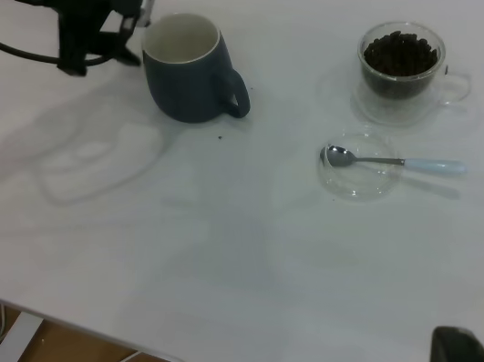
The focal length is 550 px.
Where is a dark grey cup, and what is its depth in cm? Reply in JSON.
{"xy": [193, 79], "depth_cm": 55.3}
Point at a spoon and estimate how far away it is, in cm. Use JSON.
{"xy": [339, 156], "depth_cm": 58.0}
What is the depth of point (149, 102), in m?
0.63
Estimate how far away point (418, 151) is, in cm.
58.0
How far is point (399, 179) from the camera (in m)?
0.56
